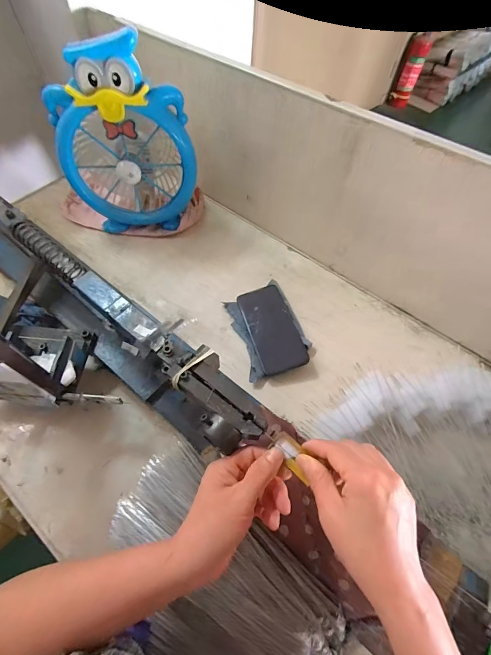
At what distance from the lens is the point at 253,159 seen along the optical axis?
1.957ft

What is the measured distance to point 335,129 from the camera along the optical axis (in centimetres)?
45.9

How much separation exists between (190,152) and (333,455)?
540mm

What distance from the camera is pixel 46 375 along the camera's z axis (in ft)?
1.239

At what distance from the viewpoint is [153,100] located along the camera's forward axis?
0.492m

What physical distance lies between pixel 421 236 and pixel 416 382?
220 mm

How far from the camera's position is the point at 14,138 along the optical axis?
95.3 cm

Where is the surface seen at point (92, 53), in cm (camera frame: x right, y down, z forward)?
(-20.7, -36.9, 43.2)

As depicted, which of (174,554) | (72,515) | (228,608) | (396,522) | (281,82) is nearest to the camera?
(396,522)

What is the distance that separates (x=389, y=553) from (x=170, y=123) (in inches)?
24.21

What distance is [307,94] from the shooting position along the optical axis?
45.8 centimetres

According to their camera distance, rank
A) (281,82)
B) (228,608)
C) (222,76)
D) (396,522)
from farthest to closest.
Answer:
(222,76)
(281,82)
(228,608)
(396,522)

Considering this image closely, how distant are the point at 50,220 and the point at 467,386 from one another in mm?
808

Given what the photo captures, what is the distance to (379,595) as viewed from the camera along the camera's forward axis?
0.220m

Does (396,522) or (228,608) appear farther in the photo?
(228,608)

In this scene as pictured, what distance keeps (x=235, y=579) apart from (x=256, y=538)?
1.79 inches

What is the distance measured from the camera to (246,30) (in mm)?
1242

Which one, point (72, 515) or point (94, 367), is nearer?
point (72, 515)

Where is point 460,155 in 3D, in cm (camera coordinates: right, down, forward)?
(25.7, -20.6, 38.4)

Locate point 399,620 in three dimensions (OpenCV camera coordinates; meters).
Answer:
(0.102, 0.193, 0.211)

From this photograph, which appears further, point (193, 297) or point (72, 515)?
point (193, 297)

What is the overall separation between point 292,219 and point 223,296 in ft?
0.668

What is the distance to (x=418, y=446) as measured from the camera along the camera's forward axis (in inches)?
17.48
